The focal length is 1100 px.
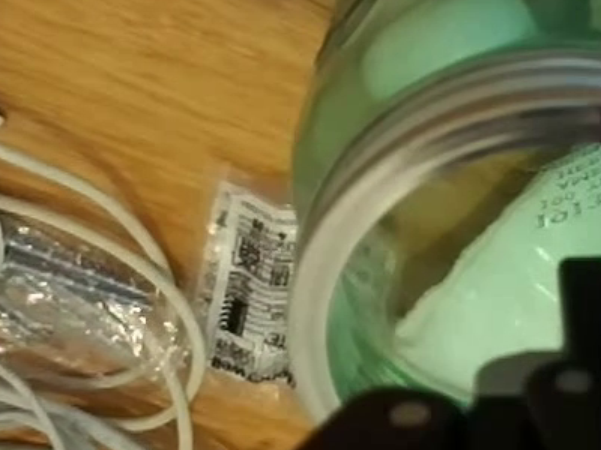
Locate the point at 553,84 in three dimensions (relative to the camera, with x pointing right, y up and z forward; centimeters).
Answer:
(3.5, 1.9, 14.8)

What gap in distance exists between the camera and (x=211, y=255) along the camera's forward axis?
36.6 centimetres

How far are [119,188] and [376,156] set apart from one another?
0.213 meters

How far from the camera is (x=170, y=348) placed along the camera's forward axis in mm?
376

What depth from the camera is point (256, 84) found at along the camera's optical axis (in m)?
0.334

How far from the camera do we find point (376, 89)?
0.574 ft

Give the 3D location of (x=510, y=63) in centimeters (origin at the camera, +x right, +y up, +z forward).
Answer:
(2.9, 2.3, 15.3)

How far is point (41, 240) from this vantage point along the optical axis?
0.365m

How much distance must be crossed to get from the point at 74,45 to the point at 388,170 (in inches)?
7.99

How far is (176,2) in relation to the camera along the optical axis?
0.325m

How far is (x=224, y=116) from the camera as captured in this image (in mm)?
341

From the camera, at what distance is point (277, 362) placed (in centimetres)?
38.2

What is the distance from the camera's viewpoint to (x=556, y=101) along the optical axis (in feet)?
0.482

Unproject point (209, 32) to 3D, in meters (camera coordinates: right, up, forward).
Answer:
(-0.025, 0.056, 0.329)

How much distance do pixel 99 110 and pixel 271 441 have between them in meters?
0.134
